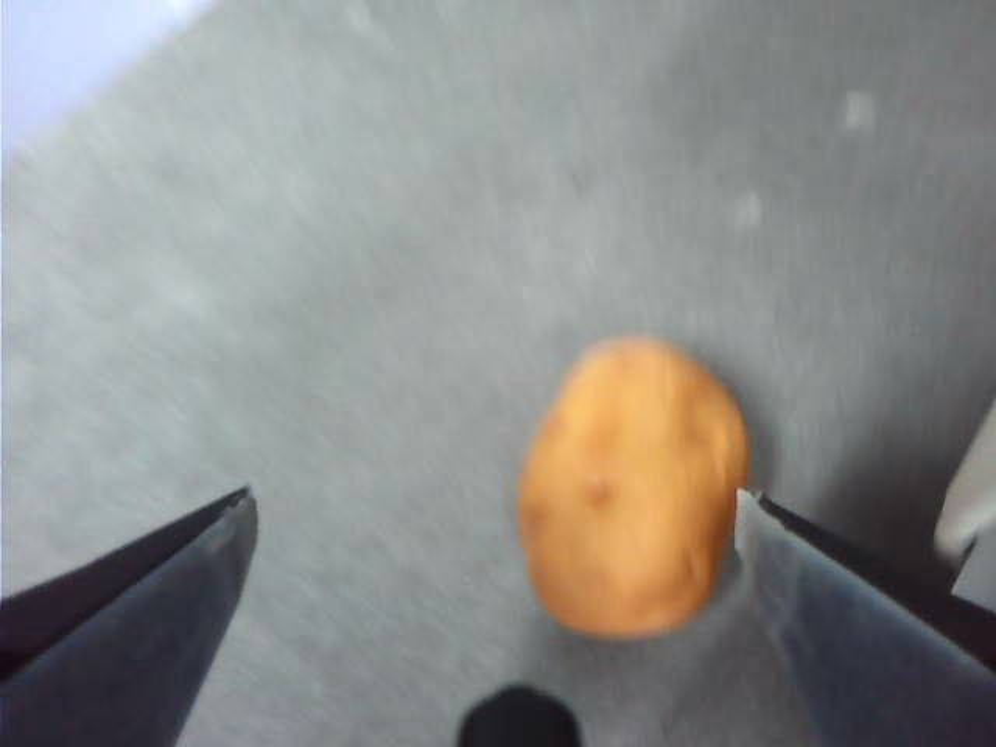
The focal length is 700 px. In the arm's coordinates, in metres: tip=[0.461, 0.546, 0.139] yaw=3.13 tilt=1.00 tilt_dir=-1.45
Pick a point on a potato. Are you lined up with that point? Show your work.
Potato: pixel (635, 484)
Spot straight below the gripper: (555, 608)
Error right in the image: about 0.024 m
Error up in the image: about 0.025 m
Image right, in the arm's axes = (cos(yaw), sin(yaw)) = (cos(3.13), sin(3.13)) = (-1.000, 0.012)
Image up, in the arm's axes = (-sin(yaw), cos(yaw)) = (-0.012, -1.000)
Move = error right * image right + error up * image up = 0.024 * (-1.000, 0.012) + 0.025 * (-0.012, -1.000) = (-0.024, -0.025) m
Goal = tip + move = (0.461, 0.546) + (-0.024, -0.025) = (0.437, 0.521) m
Length of the move = sqrt((-0.024)^2 + (-0.025)^2) = 0.035 m
Lined up (within 0.02 m)? 0.035 >= 0.02, so no
